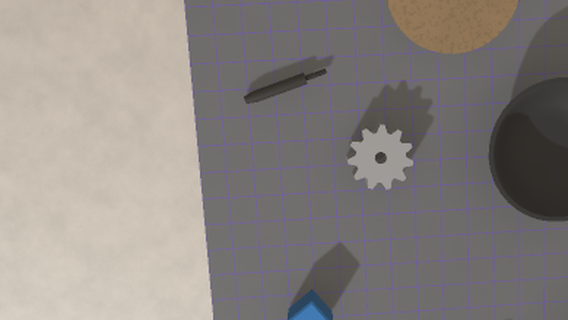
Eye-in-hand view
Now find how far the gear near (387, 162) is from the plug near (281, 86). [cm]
Looks like 8.3 cm.
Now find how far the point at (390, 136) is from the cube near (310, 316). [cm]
Looks like 12.8 cm.
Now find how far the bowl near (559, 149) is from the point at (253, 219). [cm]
Looks like 21.0 cm.
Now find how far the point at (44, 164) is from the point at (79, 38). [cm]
Looks like 27.4 cm.
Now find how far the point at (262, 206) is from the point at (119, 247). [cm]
Looks like 97.8 cm.
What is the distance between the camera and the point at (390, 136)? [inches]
It's 14.3 in away.
